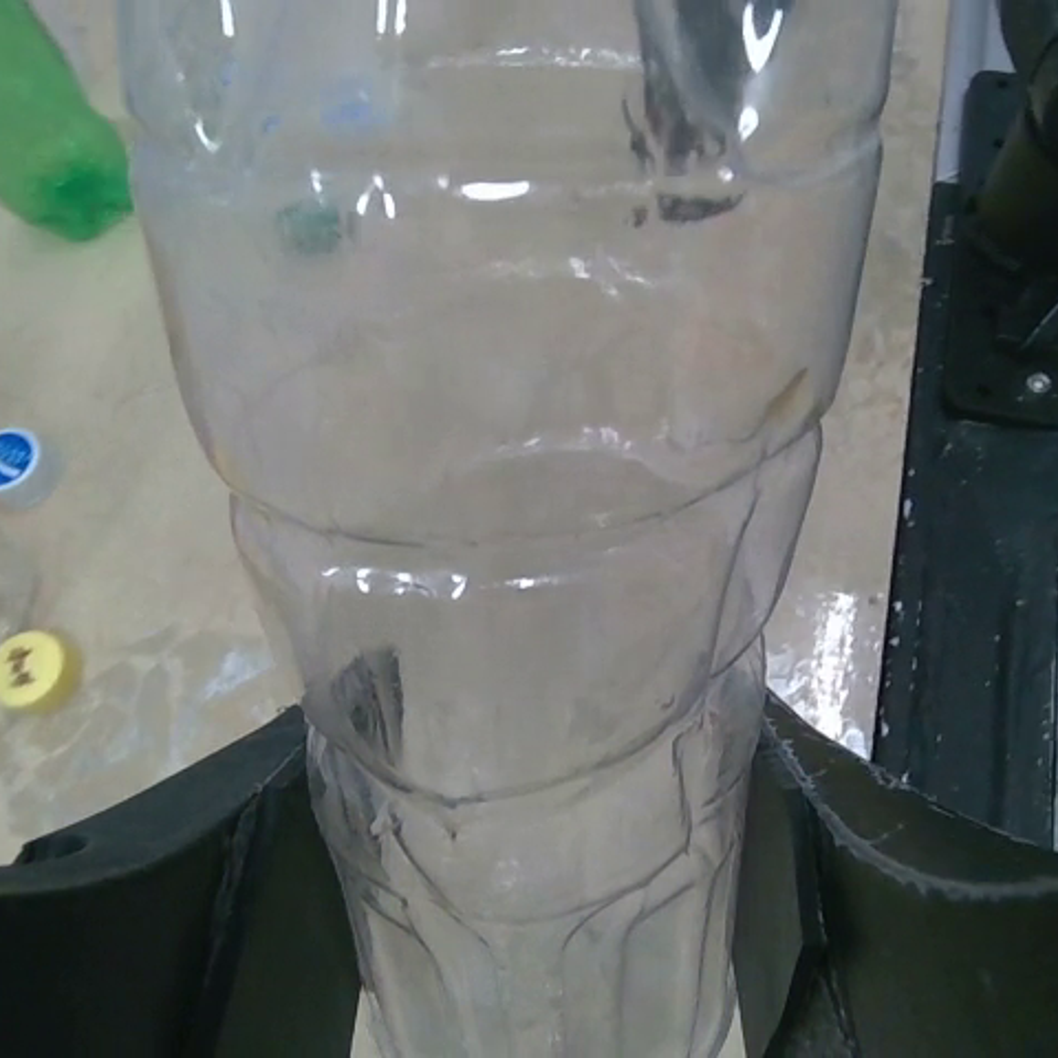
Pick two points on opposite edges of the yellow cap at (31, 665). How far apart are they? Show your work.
Actual span ≈ 3.0 cm
Edge pixels: (31, 631), (31, 710)
Span in the image = 710 - 631 = 79 px
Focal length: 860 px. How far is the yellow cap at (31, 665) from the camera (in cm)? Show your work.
Distance = focal length × actual span / span in the image = 860 × 3.0 / 79 = 32.7 cm
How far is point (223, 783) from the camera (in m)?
0.091
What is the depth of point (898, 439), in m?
0.359
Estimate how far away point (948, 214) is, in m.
0.399
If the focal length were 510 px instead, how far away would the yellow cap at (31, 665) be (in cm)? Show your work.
Distance = focal length × actual span / span in the image = 510 × 3.0 / 79 = 19.4 cm
